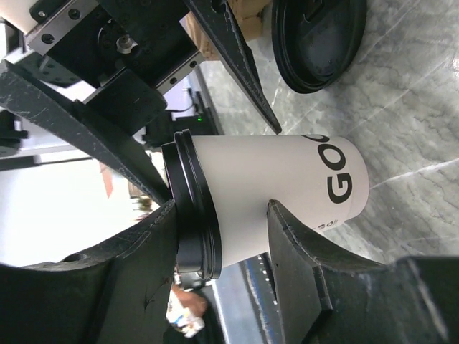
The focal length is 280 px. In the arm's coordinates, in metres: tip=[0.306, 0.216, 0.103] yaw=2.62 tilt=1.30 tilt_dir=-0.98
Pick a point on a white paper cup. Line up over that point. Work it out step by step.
White paper cup: at (314, 173)
Spot straight below the gripper: (314, 190)
Gap right in the picture ~ -0.002 m
Gap up in the picture ~ 0.010 m
Picture right, in the arm's axes = (cos(yaw), sin(yaw)) = (cos(2.62), sin(2.62)) = (-0.867, 0.498)
Picture up, in the arm's axes = (-sin(yaw), cos(yaw)) = (-0.498, -0.867)
Move = gap right * picture right + gap up * picture up = -0.002 * (-0.867, 0.498) + 0.010 * (-0.498, -0.867) = (-0.003, -0.010) m
Goal = tip + move = (0.306, 0.216) + (-0.003, -0.010) = (0.303, 0.206) m
Length of the move = sqrt((-0.003)**2 + (-0.010)**2) = 0.010 m
Lined up already (within 0.02 m)? 0.010 < 0.02, so yes
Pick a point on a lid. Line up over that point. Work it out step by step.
Lid: at (318, 34)
Spot straight below the gripper: (314, 190)
Gap right in the picture ~ -0.070 m
Gap up in the picture ~ 0.084 m
Picture right, in the arm's axes = (cos(yaw), sin(yaw)) = (cos(2.62), sin(2.62)) = (-0.867, 0.498)
Picture up, in the arm's axes = (-sin(yaw), cos(yaw)) = (-0.498, -0.867)
Move = gap right * picture right + gap up * picture up = -0.070 * (-0.867, 0.498) + 0.084 * (-0.498, -0.867) = (0.019, -0.108) m
Goal = tip + move = (0.306, 0.216) + (0.019, -0.108) = (0.325, 0.108) m
Length of the move = sqrt(0.019**2 + (-0.108)**2) = 0.110 m
Lined up already (within 0.02 m)? 0.110 >= 0.02, so no
